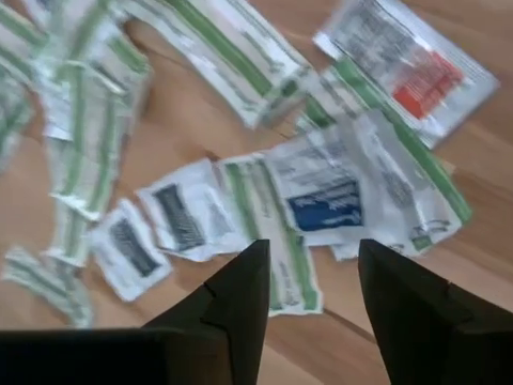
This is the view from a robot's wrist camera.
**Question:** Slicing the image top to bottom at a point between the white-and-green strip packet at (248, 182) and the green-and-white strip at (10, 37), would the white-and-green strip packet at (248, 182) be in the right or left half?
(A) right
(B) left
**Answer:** A

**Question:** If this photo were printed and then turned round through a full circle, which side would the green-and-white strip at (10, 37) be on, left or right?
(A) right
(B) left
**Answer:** B

